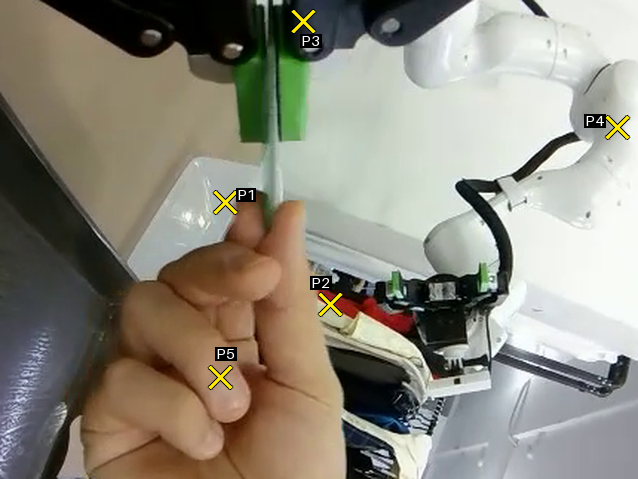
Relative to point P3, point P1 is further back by 453 millimeters.
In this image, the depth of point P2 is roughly 1922 millimeters.
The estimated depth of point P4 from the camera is 756 millimeters.
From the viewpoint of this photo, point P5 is 164 millimeters away.
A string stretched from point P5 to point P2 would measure 1770 millimeters.
